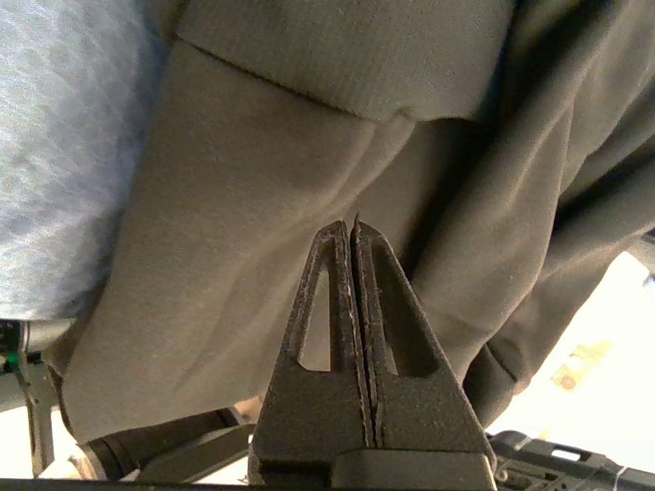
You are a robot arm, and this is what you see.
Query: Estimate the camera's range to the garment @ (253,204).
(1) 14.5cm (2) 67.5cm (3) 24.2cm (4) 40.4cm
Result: 1
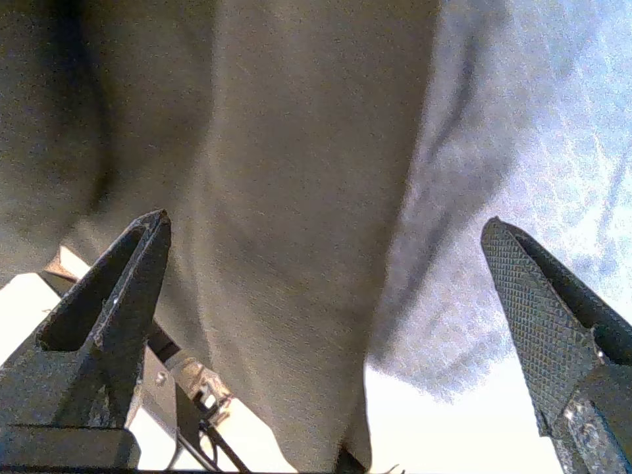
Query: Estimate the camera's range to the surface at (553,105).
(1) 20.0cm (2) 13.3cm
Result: 2
